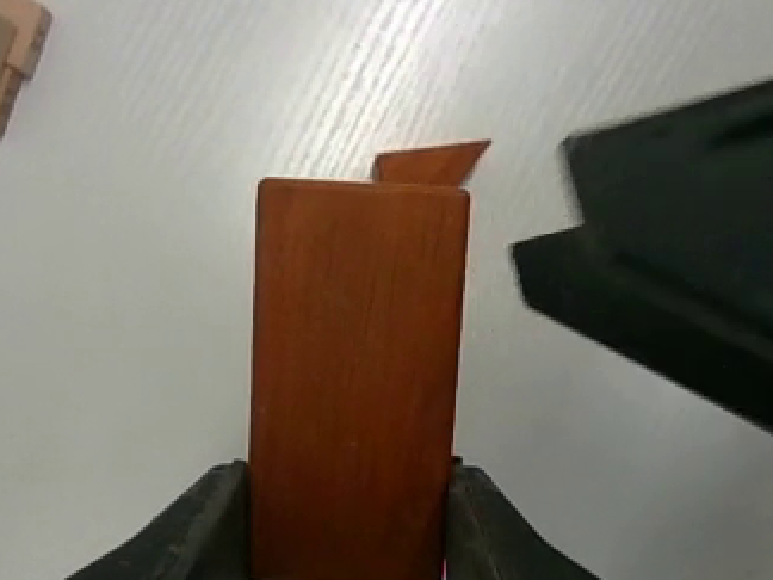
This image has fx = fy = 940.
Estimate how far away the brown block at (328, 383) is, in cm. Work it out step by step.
True size ≈ 2.8 cm
Endpoints: (254, 380), (455, 389)
Apparent size = √((455 - 254)² + (389 - 380)²) = 201 px
Depth = focal length · true size / apparent size = 940 · 2.8 / 201 = 13.1 cm
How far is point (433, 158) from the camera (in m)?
0.337
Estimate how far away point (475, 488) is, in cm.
12.9
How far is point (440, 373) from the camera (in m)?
0.132
